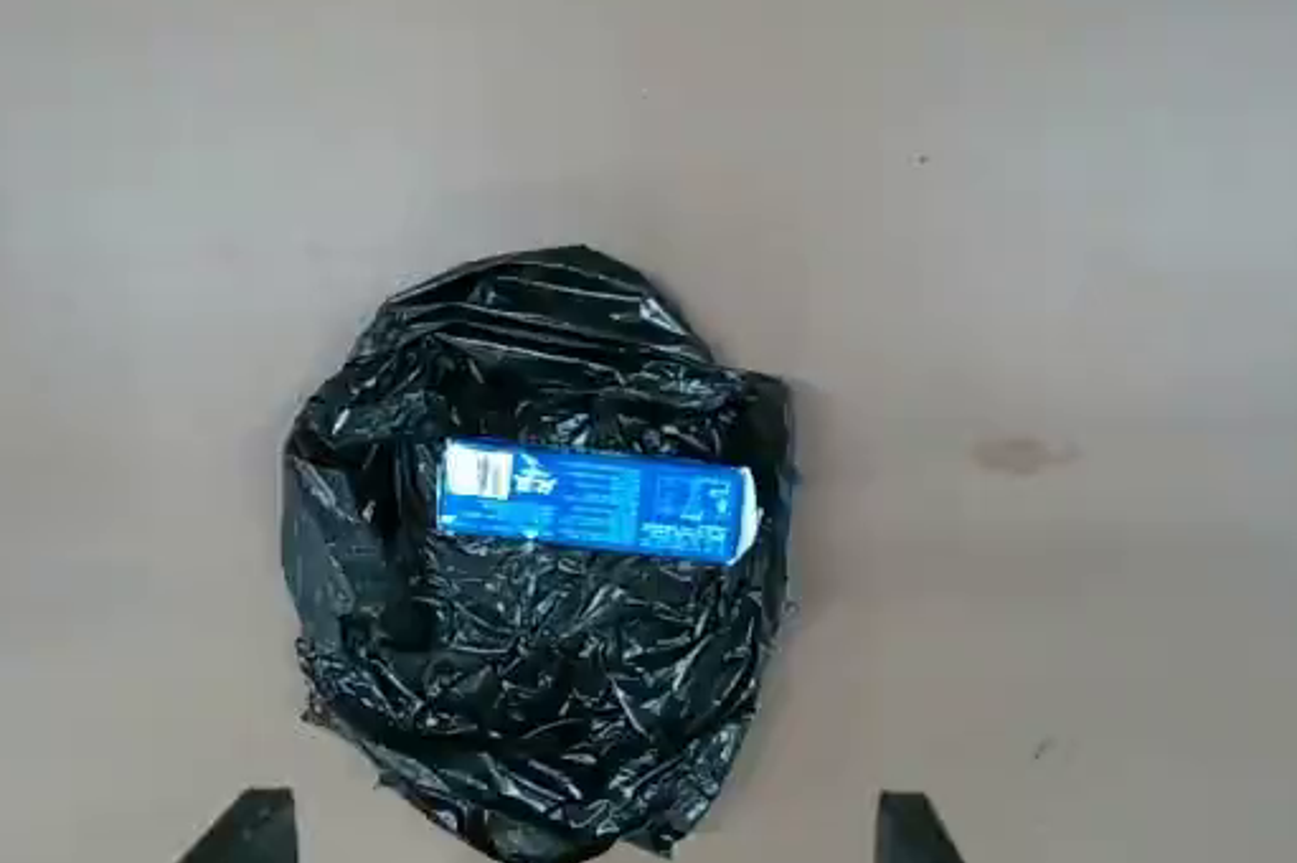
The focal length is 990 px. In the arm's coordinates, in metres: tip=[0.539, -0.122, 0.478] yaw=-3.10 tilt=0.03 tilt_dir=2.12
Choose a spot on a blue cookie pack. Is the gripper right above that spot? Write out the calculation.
Blue cookie pack: pixel (597, 501)
Where the gripper would land: (631, 464)
Gap right in the picture ≈ -0.020 m
Gap up in the picture ≈ -0.020 m
Picture right, in the arm's axes = (cos(yaw), sin(yaw)) = (cos(-3.10), sin(-3.10)) = (-0.999, -0.042)
Picture up, in the arm's axes = (-sin(yaw), cos(yaw)) = (0.042, -0.999)
Move = gap right · picture right + gap up · picture up = -0.020 · (-0.999, -0.042) + (-0.020) · (0.042, -0.999) = (0.019, 0.021) m
Target = tip + move = (0.539, -0.122) + (0.019, 0.021) = (0.558, -0.101) m
Distance to move = √(0.019² + 0.021²) = 0.028 m
Lined up (within 0.02 m)? 0.028 ≥ 0.02, so no
